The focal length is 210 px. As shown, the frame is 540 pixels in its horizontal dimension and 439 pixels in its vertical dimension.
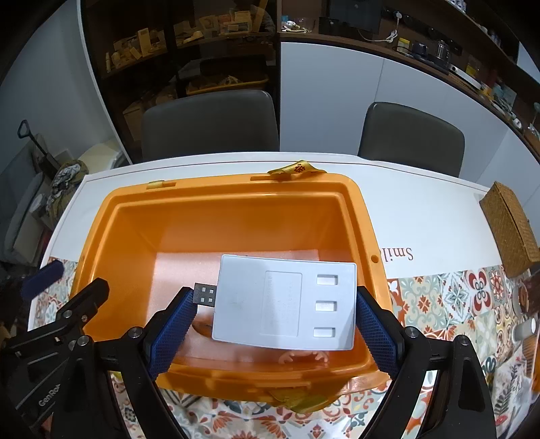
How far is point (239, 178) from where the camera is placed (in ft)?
0.660

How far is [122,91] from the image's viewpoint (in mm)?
687

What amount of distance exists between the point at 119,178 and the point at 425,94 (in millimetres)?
1195

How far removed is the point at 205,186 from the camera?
0.655 feet

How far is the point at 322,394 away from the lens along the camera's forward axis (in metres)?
0.099

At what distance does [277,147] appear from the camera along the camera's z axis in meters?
0.511

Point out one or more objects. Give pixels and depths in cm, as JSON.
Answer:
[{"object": "white USB hub", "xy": [287, 304], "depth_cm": 10.2}]

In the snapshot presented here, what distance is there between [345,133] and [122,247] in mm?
906

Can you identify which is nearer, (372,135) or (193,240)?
(193,240)

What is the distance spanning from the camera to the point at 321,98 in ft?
2.206

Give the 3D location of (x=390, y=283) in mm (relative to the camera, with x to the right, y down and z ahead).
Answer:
(187, 81, 287)

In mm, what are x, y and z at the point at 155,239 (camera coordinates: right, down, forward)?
(-172, 11, 269)

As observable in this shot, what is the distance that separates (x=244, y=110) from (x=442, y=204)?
53.9 cm

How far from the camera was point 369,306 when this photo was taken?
3.53 inches

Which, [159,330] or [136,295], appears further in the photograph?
[136,295]

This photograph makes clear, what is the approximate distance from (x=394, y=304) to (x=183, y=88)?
3.444 ft

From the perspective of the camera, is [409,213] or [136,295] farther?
[409,213]

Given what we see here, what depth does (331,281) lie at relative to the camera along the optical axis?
0.346 ft
